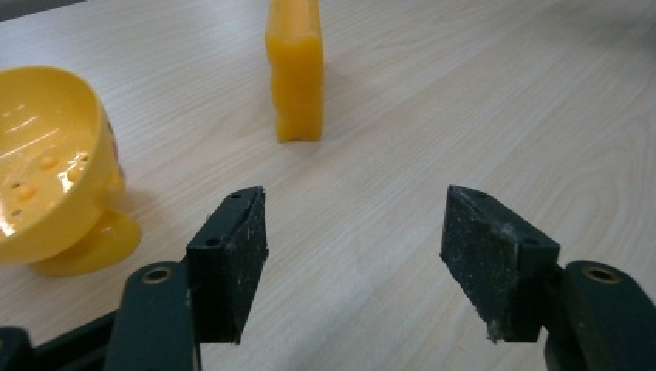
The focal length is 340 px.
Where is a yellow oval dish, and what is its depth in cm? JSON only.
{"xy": [67, 235], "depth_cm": 13.2}
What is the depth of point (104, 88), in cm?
26.1
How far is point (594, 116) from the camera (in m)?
0.25
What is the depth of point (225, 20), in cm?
35.7
